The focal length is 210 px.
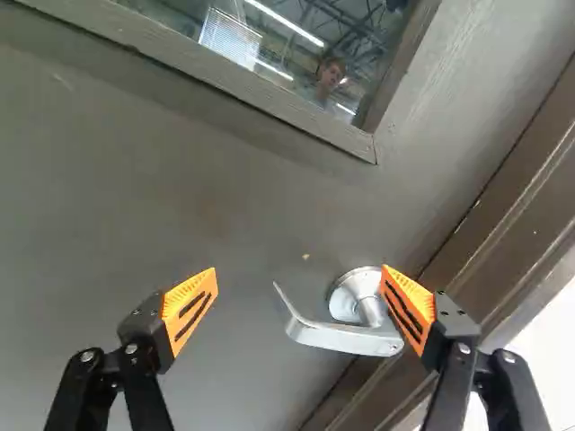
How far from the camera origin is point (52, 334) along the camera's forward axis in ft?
0.696

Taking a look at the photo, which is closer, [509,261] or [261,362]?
[509,261]

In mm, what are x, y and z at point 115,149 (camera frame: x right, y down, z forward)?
(-138, -57, 162)

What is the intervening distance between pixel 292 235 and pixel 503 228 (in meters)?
0.211

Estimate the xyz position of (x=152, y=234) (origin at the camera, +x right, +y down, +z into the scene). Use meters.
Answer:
(-0.129, 0.010, 0.193)

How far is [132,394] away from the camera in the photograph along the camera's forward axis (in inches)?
3.36

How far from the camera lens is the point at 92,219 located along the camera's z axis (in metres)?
0.177

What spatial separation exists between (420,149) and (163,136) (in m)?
0.228

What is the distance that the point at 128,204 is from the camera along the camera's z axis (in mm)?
179

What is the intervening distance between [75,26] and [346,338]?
1.009 feet

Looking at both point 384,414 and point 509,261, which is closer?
point 509,261

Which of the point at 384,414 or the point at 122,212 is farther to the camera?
the point at 384,414

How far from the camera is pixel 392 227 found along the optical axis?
9.53 inches

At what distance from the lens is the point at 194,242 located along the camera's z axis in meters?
0.204

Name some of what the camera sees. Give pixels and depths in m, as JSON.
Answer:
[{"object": "silver lever handle", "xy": [340, 337], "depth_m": 0.197}]

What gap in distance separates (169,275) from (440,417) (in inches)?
8.85

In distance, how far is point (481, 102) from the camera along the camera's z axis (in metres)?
0.200

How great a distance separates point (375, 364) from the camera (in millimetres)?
296
